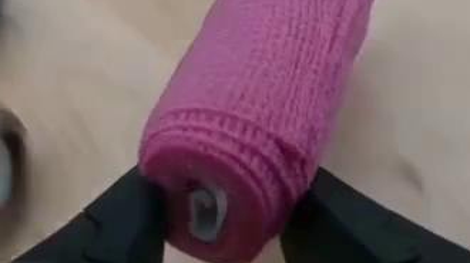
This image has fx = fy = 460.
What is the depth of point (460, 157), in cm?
13.8
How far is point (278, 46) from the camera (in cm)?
9.5
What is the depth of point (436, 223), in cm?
12.7
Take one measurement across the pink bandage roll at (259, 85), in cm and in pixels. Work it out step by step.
Physical span ≈ 3.4 cm
Endpoints: (191, 47), (330, 124)
Apparent span = √((330 − 191)² + (124 − 47)²) = 159 px
